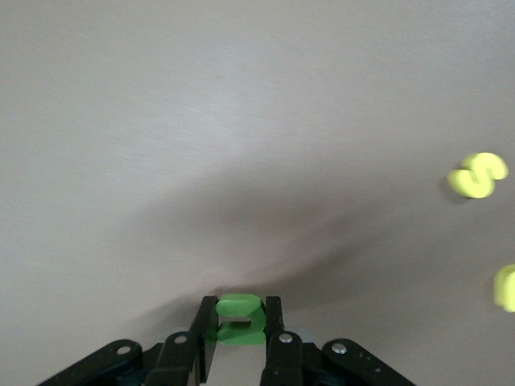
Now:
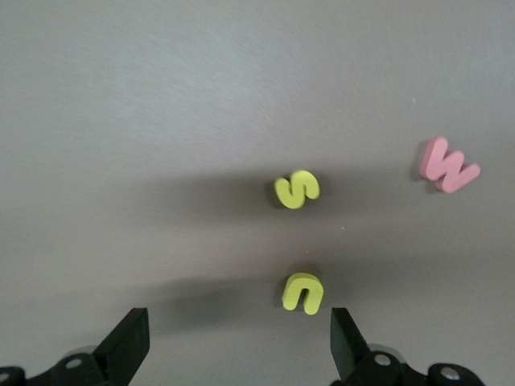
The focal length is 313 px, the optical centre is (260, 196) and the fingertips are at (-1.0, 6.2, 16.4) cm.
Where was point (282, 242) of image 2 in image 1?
[475, 237]
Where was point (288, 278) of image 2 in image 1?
[495, 276]
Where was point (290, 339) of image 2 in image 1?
out of view
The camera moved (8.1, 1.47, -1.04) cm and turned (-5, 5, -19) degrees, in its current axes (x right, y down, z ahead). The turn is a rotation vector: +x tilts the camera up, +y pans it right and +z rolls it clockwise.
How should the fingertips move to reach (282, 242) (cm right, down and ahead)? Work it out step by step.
Match in image 1: (475, 237)
Lens distortion: small
Corrected for the turn = (475, 237) rotated by (5, -5, 19) degrees = (416, 267)
Disparity in x = 416 − 282 = 134 px
Pixels from centre = 416 − 260 = 156 px
Depth = (focal length × move right − pixels from centre × move ahead) ÷ disparity = (313 × 8.1 − 156 × (-1.04)) ÷ 134 = (2535.3 − (-162.24)) ÷ 134 = 2697.54 ÷ 134 = 20.1 cm
Right of the camera = (x − centre x) × depth ÷ focal length = (282 − 260) × 20.1 ÷ 313 = 1.4 cm
Down from the camera = (y − centre y) × depth ÷ focal length = (242 − 196) × 20.1 ÷ 313 = 3.0 cm
Offset = (right, down, depth) − fingertips = (1.4, 3.0, 20.1) − (-1.0, 6.2, 16.4) = (2.4, -3.2, 3.7) cm
Is that point where the fingertips would close? no
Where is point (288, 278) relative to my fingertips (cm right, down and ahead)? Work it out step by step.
Match in image 1: (495, 276)
Lens distortion: small
Corrected for the turn = (495, 276) rotated by (5, -5, 19) degrees = (419, 306)
Disparity in x = 419 − 288 = 131 px
Pixels from centre = 419 − 260 = 159 px
Depth = (focal length × move right − pixels from centre × move ahead) ÷ disparity = (313 × 8.1 − 159 × (-1.04)) ÷ 131 = (2535.3 − (-165.36)) ÷ 131 = 2700.66 ÷ 131 = 20.6 cm
Right of the camera = (x − centre x) × depth ÷ focal length = (288 − 260) × 20.6 ÷ 313 = 1.8 cm
Down from the camera = (y − centre y) × depth ÷ focal length = (278 − 196) × 20.6 ÷ 313 = 5.4 cm
Offset = (right, down, depth) − fingertips = (1.8, 5.4, 20.6) − (-1.0, 6.2, 16.4) = (2.8, -0.8, 4.2) cm
Is that point where the fingertips would close? no
